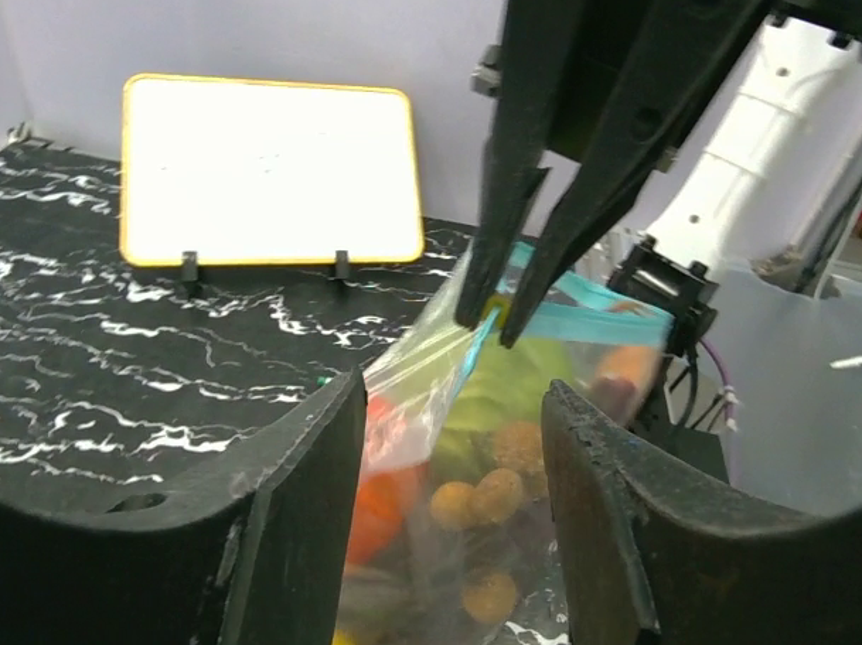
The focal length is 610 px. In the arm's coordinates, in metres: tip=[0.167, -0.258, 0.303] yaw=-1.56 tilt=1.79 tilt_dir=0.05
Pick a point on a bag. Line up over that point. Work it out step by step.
Bag: pixel (450, 532)
Going straight down, the gripper lands: below the image
Gap right in the image ≈ 0.010 m
Gap up in the image ≈ 0.010 m
Image right, in the arm's axes = (cos(yaw), sin(yaw)) = (cos(-1.56), sin(-1.56)) = (0.011, -1.000)
Image up, in the arm's axes = (-sin(yaw), cos(yaw)) = (1.000, 0.011)
Move = gap right · image right + gap up · image up = 0.010 · (0.011, -1.000) + 0.010 · (1.000, 0.011) = (0.010, -0.010) m
Target = tip + move = (0.167, -0.258) + (0.010, -0.010) = (0.177, -0.268) m
Distance to move = √(0.010² + (-0.010)²) = 0.014 m
Lined up before the move (within 0.02 m)? 0.014 < 0.02, so yes
